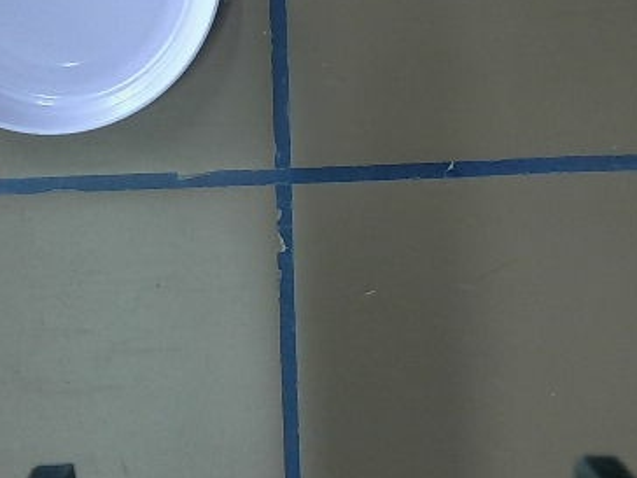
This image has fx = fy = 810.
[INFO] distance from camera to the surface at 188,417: 51.4 centimeters
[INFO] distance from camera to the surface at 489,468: 53.3 centimeters
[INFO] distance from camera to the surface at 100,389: 50.8 centimeters
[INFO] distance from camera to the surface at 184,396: 51.2 centimeters
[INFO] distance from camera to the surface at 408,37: 48.7 centimeters
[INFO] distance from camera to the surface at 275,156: 49.3 centimeters
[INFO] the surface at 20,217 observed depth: 48.8 centimeters
